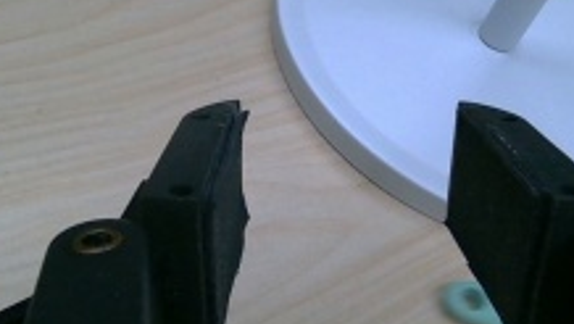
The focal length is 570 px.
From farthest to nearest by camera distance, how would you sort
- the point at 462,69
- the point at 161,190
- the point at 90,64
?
the point at 462,69 → the point at 90,64 → the point at 161,190

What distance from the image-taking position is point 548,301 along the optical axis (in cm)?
8.3

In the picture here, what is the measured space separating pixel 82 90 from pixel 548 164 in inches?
6.88

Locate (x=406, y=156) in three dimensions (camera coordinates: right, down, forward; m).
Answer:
(0.045, -0.002, 0.211)

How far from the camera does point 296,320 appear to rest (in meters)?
0.18

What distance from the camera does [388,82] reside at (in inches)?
9.13

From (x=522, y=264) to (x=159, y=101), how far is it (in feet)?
0.53

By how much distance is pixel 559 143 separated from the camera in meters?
0.23

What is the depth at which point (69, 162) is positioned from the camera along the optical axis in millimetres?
196

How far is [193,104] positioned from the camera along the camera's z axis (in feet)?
0.72

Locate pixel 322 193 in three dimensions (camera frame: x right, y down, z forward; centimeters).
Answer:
(1.3, 1.1, 20.8)

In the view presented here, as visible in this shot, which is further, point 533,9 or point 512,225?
point 533,9

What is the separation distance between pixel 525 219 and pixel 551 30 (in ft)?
0.76

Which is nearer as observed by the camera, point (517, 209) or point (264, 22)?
point (517, 209)

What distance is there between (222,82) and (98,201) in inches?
2.73

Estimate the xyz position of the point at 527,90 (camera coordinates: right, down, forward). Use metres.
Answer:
(0.106, -0.031, 0.246)

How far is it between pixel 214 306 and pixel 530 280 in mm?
46

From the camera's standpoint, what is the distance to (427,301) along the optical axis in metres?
0.19

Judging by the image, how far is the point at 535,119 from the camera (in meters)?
0.24

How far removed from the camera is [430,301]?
7.51 inches

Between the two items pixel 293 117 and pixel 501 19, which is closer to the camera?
pixel 293 117

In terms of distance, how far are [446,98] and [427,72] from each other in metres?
0.01

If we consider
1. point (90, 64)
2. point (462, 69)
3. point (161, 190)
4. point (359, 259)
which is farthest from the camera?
point (462, 69)
